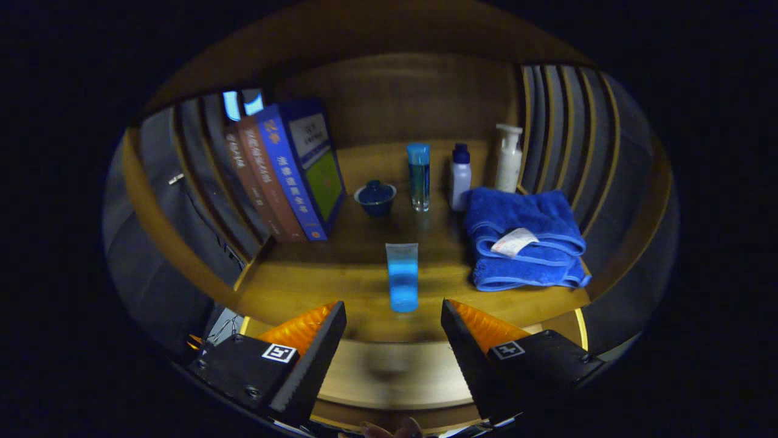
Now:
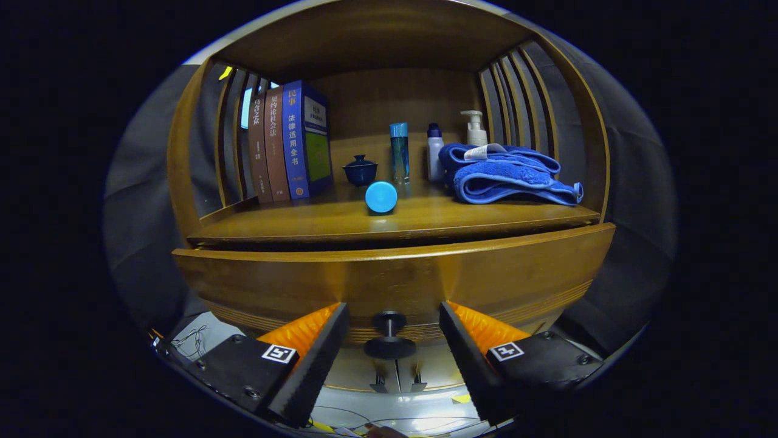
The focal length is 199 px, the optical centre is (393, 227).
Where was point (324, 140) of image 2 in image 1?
[329, 156]
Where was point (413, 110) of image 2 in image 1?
[435, 110]
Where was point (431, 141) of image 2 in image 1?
[457, 169]
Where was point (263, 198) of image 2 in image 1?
[280, 238]
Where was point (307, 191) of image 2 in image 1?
[323, 234]
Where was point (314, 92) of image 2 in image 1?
[302, 102]
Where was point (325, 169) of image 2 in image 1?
[336, 189]
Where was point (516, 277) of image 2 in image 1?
hidden
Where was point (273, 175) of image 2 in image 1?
[283, 220]
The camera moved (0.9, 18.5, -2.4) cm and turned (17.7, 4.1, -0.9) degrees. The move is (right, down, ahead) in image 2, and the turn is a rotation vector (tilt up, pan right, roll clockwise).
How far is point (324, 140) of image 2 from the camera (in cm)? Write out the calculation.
In image 1: (329, 156)
Lens distortion: too large to triangulate
Depth by eye: about 40.4 cm
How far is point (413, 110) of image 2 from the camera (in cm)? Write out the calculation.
In image 1: (435, 110)
Lens distortion: too large to triangulate
Depth by eye: about 41.1 cm
